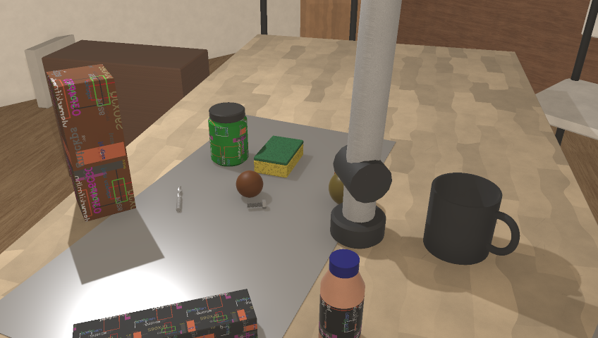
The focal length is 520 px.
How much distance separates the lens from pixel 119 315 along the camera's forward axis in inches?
21.45

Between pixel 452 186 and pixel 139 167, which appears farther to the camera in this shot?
pixel 139 167

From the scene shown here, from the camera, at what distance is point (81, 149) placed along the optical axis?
707mm

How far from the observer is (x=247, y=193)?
2.617 feet

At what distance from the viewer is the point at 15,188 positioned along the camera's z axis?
2060 millimetres

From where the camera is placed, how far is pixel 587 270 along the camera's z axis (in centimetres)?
67.4

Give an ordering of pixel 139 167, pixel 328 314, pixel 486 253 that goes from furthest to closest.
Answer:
1. pixel 139 167
2. pixel 486 253
3. pixel 328 314

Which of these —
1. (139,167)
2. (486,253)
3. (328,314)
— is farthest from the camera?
(139,167)

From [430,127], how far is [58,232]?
71.3 cm

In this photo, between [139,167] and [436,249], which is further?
[139,167]

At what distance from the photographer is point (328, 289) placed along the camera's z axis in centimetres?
51.7

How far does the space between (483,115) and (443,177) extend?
1.554 feet

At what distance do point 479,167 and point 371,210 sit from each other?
31.4cm

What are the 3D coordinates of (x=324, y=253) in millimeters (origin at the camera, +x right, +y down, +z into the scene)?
(35, 114, 697)

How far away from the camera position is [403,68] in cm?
139.9

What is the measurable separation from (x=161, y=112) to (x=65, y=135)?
1.229 meters

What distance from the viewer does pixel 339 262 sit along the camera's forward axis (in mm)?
510

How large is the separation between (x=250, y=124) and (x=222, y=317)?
576 millimetres

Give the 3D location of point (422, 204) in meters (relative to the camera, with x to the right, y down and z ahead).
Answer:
(0.192, 0.056, 0.808)

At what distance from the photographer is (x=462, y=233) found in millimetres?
658

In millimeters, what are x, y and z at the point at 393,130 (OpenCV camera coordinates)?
(192, -78, 1048)

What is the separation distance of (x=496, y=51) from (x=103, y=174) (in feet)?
4.071
